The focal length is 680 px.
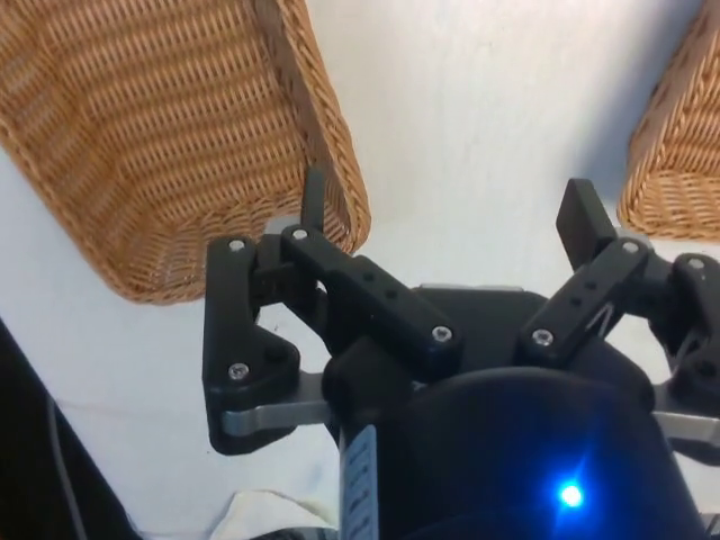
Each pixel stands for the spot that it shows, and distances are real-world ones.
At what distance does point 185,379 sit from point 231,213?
0.225 meters

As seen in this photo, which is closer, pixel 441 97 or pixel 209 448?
pixel 441 97

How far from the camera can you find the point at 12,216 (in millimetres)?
527

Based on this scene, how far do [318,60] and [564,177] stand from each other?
0.796ft

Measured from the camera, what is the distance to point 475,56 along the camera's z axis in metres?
0.469

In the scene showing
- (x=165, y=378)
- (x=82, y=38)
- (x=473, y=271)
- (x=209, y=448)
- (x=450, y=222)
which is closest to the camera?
(x=82, y=38)

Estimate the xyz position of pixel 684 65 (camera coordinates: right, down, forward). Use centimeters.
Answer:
(21.0, -14.1, 45.1)

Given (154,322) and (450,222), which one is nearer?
(450,222)

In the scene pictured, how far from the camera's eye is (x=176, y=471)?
78.3cm

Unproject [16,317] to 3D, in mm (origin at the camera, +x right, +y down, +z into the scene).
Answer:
(-300, 31, 600)

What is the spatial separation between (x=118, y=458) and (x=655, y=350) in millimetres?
580

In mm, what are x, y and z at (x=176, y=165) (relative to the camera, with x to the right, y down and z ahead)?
(-134, -84, 496)

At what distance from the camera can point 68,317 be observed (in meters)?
0.605

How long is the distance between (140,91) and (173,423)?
38.6 centimetres

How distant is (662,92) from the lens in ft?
1.559

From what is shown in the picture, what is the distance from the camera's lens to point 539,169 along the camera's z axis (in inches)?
21.21

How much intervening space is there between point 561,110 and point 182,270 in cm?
30.5

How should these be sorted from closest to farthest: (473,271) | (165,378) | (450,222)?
(450,222), (473,271), (165,378)

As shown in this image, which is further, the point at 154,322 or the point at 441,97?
the point at 154,322

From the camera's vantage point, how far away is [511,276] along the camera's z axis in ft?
2.024

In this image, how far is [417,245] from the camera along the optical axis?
0.582 meters

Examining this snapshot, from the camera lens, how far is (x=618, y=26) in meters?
0.463

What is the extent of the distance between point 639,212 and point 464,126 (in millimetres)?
144
